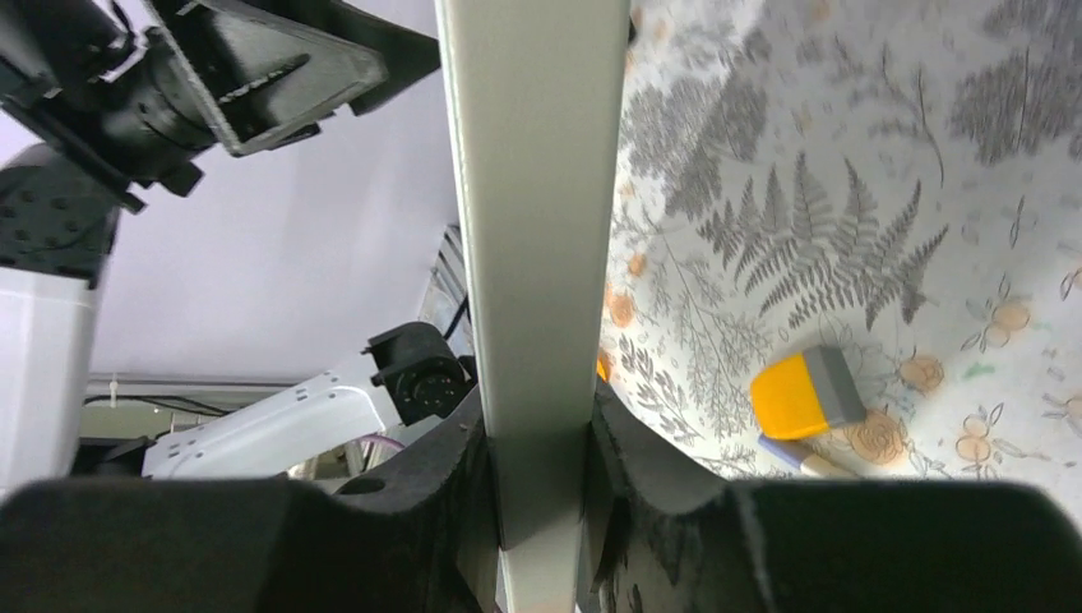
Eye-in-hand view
1. How wide is the yellow eraser at <805, 399>, for grasping purposes, in cm? Format: JSON
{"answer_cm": 5.5}
